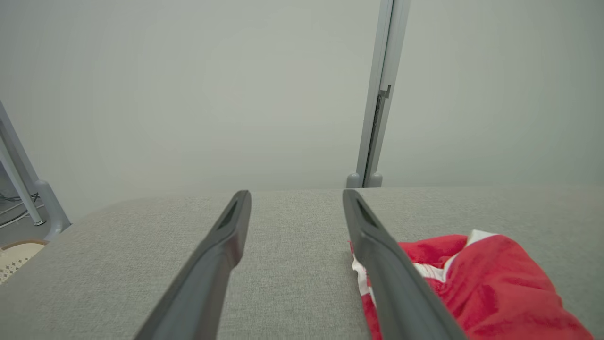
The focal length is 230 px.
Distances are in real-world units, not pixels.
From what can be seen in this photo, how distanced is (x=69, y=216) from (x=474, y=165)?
1367mm

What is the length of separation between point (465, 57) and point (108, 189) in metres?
1.112

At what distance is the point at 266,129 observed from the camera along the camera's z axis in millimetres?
657

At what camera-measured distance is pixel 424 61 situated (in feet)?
1.999

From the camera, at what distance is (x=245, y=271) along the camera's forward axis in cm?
23.7

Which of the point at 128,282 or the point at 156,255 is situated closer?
the point at 128,282

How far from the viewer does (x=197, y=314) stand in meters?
0.057

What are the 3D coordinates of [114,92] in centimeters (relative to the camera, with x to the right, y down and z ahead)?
(-48.9, -22.6, 57.1)

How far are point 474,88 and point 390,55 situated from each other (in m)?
0.275

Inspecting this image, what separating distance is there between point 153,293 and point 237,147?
50.4 centimetres

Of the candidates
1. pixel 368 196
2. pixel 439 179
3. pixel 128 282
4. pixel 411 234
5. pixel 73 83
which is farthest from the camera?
pixel 439 179

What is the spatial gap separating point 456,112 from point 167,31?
807 mm

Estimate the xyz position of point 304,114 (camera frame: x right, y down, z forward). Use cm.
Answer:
(0.1, -18.7, 64.7)

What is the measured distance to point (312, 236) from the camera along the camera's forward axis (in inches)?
11.29

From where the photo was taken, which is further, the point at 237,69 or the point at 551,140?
the point at 551,140

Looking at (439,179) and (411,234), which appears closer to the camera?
(411,234)

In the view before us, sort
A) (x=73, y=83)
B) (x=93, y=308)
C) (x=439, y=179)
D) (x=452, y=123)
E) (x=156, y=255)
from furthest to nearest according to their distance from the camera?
(x=439, y=179), (x=452, y=123), (x=73, y=83), (x=156, y=255), (x=93, y=308)

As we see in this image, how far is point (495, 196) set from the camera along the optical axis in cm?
40.6

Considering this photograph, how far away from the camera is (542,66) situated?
633 mm

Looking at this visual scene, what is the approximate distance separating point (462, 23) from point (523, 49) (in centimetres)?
21.1

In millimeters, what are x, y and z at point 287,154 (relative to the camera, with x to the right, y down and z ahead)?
(-51, -78, 697)

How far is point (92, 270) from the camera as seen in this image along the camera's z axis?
0.241 meters

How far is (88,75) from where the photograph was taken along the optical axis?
1.791ft
